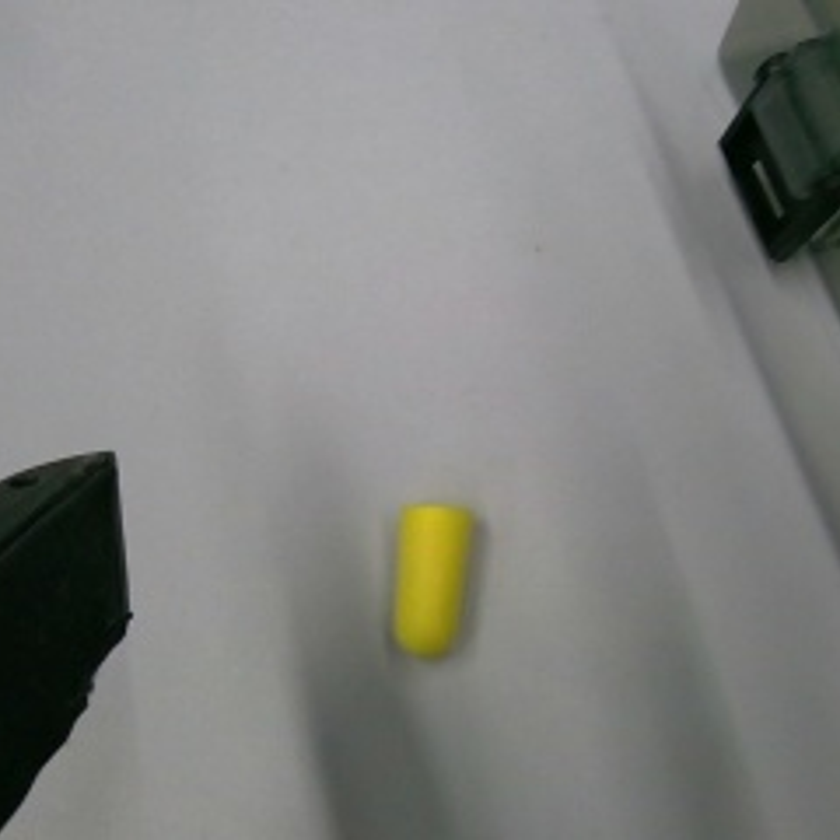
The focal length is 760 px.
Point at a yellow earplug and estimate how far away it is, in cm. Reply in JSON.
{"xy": [432, 558], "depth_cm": 12.2}
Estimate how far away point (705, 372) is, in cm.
14.1
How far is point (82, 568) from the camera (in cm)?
7.7
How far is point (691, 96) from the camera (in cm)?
15.8
